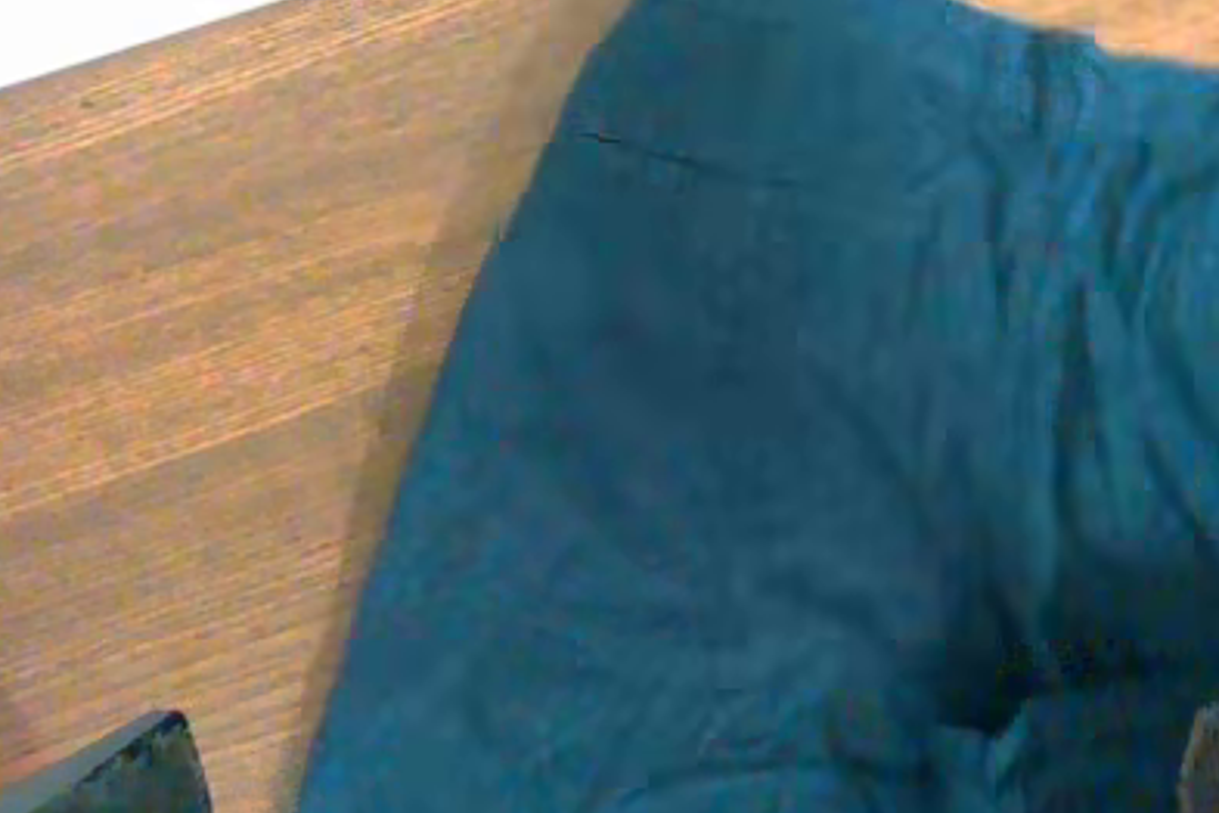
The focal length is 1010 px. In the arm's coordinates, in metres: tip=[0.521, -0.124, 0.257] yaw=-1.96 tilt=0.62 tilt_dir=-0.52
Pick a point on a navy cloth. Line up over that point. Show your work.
Navy cloth: pixel (1053, 389)
Where the gripper would land: (625, 621)
Offset right in the image: about 0.159 m
Offset up in the image: about 0.086 m
Image right, in the arm's axes = (cos(yaw), sin(yaw)) = (cos(-1.96), sin(-1.96)) = (-0.379, -0.925)
Image up, in the arm's axes = (-sin(yaw), cos(yaw)) = (0.925, -0.379)
Move = offset right * image right + offset up * image up = 0.159 * (-0.379, -0.925) + 0.086 * (0.925, -0.379) = (0.019, -0.180) m
New position = tip + move = (0.521, -0.124) + (0.019, -0.180) = (0.540, -0.304) m
Distance to move = sqrt(0.019^2 + (-0.180)^2) = 0.181 m
Lined up before the move (within 0.02 m)? 0.181 >= 0.02, so no
